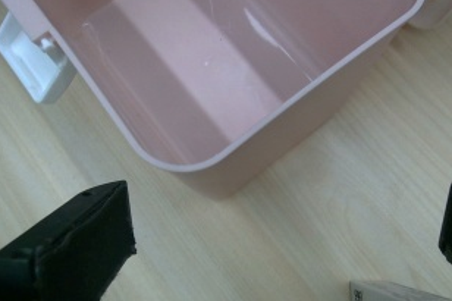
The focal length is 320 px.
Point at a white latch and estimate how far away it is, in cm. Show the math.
Location: (43, 68)
Edges: (5, 19), (61, 93)
Span in pixels = sqrt((61 - 5)^2 + (93 - 19)^2) = 93 px
Actual span ≈ 4.7 cm
Depth = focal length * actual span / span in pixels = 320 * 4.7 / 93 = 16.2 cm
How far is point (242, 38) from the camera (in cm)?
28.0
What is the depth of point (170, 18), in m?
0.284
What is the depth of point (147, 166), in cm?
25.7
